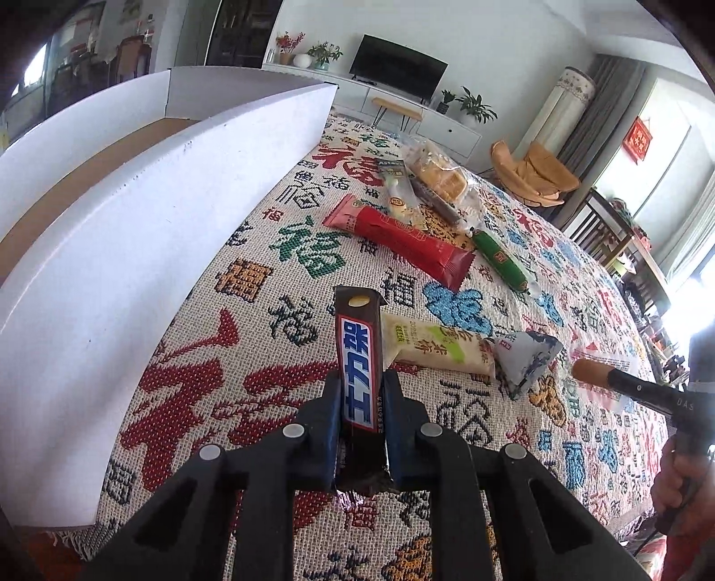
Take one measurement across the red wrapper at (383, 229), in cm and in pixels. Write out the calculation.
Actual size ≈ 13.2 cm
Opposite edges: (336, 205), (467, 272)
Size in the image = √((467 - 336)² + (272 - 205)²) = 147 px
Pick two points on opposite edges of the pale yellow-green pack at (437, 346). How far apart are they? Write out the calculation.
Actual size ≈ 3.1 cm
Opposite edges: (435, 369), (440, 325)
Size in the image = √((440 - 435)² + (369 - 325)²) = 44 px
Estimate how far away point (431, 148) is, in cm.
30.7
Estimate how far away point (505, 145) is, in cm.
167.1
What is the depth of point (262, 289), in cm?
17.9
